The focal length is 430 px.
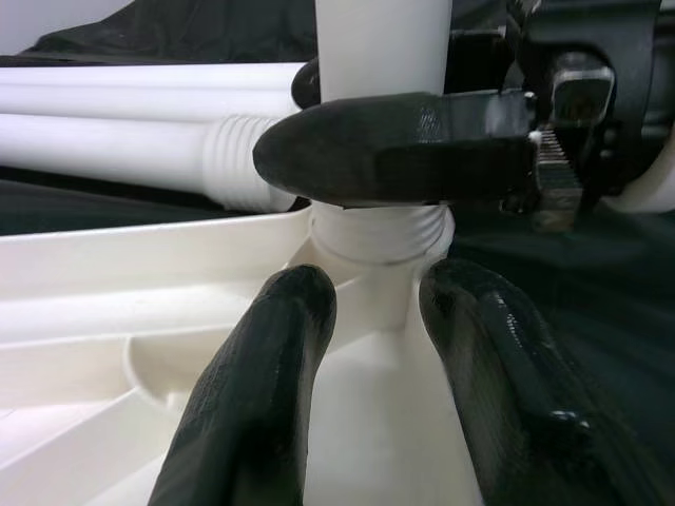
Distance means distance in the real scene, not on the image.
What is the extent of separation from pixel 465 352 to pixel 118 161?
188 millimetres

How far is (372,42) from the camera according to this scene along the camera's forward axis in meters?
0.10

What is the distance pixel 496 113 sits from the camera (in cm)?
8.6

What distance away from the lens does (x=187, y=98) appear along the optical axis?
241 mm

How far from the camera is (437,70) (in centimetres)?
10.3

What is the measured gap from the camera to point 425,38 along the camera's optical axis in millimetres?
97

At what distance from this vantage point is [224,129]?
7.65 inches

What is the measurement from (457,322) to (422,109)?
0.04 m

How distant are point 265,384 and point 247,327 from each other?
12 millimetres

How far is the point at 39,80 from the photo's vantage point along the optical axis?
277mm

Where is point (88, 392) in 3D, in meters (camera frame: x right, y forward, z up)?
(-0.083, 0.140, -0.046)

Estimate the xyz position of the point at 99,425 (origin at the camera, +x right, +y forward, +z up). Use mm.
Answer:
(-72, 126, -52)

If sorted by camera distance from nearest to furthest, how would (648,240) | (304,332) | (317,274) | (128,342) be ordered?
(304,332)
(317,274)
(128,342)
(648,240)

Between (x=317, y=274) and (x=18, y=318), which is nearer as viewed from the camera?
(x=317, y=274)

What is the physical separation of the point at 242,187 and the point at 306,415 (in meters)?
0.14

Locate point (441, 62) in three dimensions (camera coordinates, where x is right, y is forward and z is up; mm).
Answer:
(24, 104, 46)

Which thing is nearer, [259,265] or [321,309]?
[321,309]

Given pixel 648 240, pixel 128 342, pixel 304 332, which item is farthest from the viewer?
pixel 648 240

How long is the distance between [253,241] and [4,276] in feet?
0.32

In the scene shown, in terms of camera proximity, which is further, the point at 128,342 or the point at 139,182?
the point at 139,182

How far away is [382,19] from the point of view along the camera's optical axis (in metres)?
0.10

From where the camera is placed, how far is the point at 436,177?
9.0 centimetres

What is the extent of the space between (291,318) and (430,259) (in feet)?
0.25
